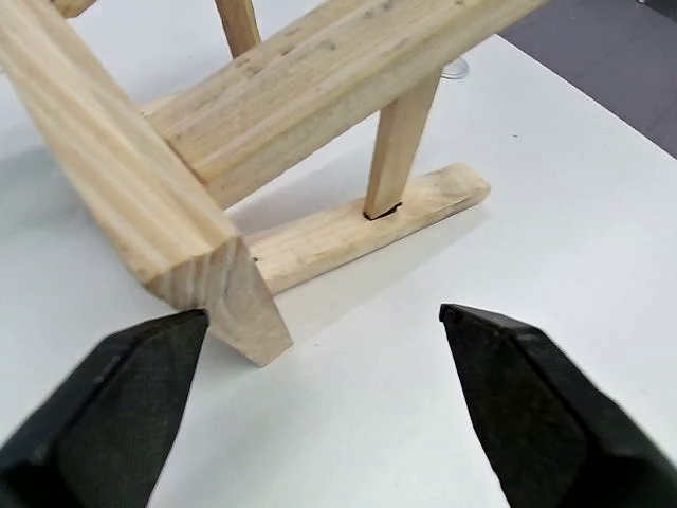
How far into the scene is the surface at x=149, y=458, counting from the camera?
Measured from the camera, the surface at x=149, y=458 is 7.1 cm away.
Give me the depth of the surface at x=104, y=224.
The depth of the surface at x=104, y=224 is 8.8 cm.
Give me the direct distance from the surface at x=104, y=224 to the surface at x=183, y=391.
From the surface at x=104, y=224 to the surface at x=183, y=391 it is 5.0 cm.
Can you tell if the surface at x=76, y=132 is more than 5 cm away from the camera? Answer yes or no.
yes
